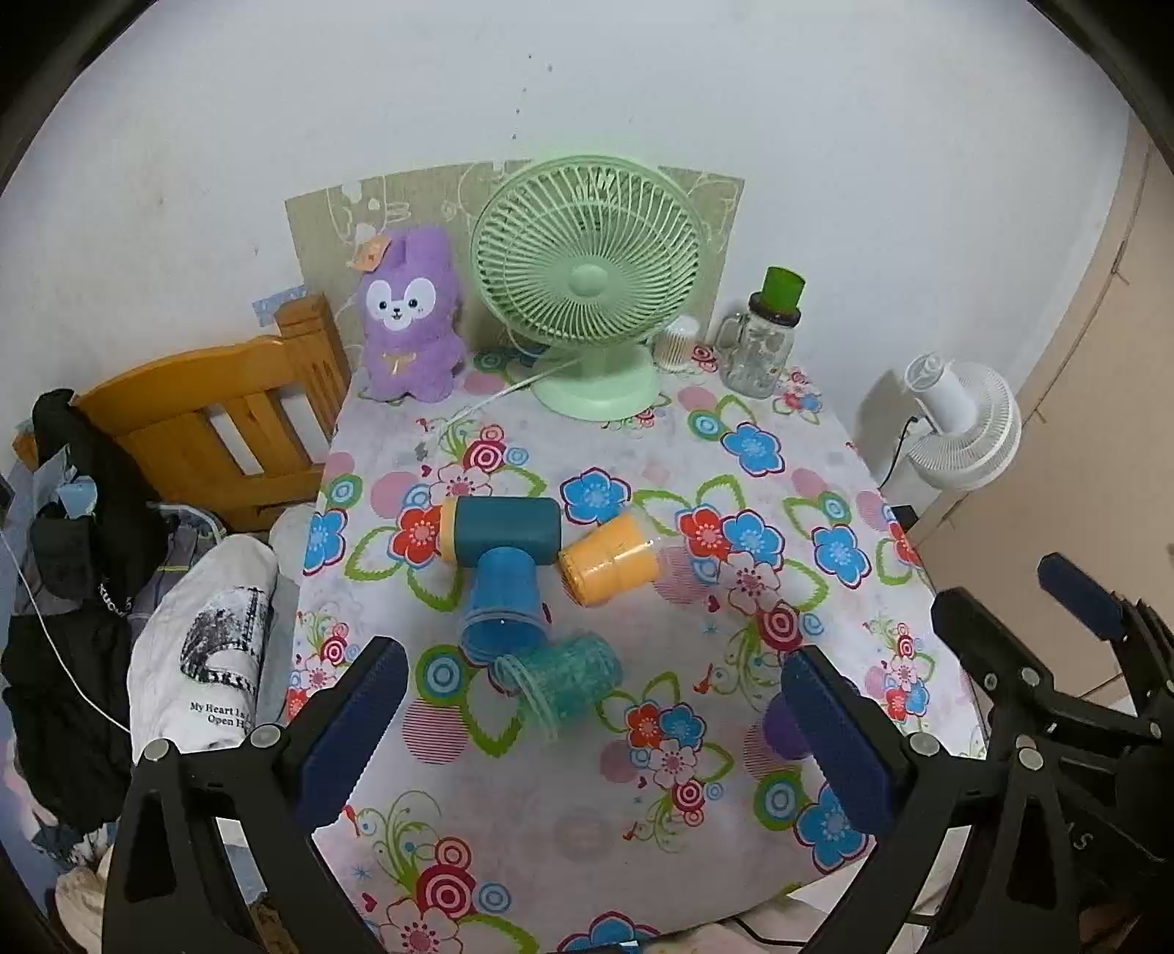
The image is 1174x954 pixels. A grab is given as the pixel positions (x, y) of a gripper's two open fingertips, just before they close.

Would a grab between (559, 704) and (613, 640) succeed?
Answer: No

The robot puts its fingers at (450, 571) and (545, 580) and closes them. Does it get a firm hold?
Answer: Yes

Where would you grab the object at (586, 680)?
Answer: [[465, 592], [559, 622]]

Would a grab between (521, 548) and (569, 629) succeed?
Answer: No

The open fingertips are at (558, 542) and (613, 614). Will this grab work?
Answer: No

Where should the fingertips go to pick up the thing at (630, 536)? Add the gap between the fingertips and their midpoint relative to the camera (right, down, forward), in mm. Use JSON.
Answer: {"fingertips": [[586, 526], [632, 601]], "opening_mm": 85, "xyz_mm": [15, 45, 396]}

